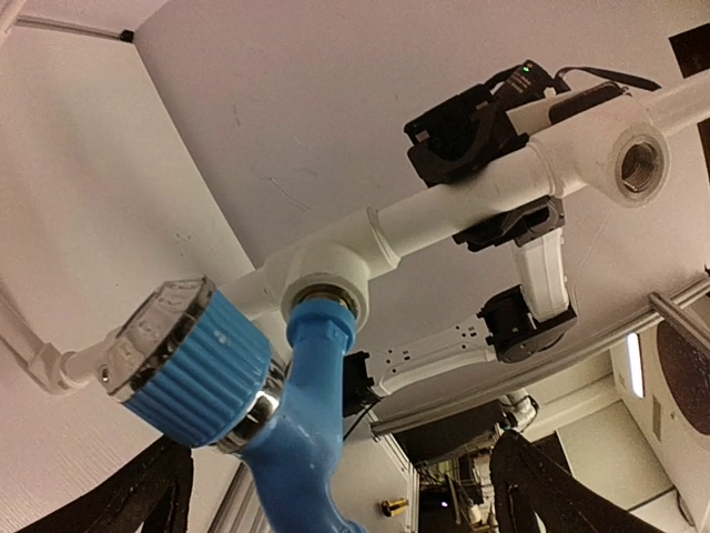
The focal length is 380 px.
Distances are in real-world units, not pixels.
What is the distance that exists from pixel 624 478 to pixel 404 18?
545.5 cm

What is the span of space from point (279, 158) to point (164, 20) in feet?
1.29

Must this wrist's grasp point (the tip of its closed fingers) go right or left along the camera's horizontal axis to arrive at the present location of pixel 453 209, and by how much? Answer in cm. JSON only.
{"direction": "right", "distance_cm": 5.0}

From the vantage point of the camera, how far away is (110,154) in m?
0.46

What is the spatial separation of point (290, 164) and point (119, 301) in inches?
15.79

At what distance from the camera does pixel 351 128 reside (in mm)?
645

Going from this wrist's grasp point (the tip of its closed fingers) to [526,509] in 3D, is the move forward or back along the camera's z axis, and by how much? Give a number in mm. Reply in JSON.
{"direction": "back", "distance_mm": 18}

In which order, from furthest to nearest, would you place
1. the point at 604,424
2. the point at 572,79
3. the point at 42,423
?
the point at 604,424, the point at 572,79, the point at 42,423

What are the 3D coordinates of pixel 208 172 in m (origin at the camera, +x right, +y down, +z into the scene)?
(-0.271, -0.171, 0.699)

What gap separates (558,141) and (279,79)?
0.60m

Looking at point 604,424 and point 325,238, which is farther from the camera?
point 604,424

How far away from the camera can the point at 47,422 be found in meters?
0.25

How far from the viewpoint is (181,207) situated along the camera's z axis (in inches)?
22.93

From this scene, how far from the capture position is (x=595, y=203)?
609mm

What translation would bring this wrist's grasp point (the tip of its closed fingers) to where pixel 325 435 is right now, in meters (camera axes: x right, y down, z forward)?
(-0.006, -0.001, 0.008)

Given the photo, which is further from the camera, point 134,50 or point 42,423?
point 134,50

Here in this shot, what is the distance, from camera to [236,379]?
0.08 metres

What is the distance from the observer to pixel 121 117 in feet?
1.68

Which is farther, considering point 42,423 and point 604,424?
point 604,424

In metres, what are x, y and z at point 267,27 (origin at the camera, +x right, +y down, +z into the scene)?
(-0.142, -0.427, 0.595)

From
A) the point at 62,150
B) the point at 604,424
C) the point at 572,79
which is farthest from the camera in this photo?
the point at 604,424

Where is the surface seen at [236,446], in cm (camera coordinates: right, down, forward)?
(-2.7, 4.6, 8.3)

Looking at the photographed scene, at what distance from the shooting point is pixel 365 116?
635 mm

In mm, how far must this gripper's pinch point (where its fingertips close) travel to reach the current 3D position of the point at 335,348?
47

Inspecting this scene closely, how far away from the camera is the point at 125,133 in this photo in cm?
50.9

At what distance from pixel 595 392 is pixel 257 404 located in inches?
256.57

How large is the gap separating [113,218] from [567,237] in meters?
0.76
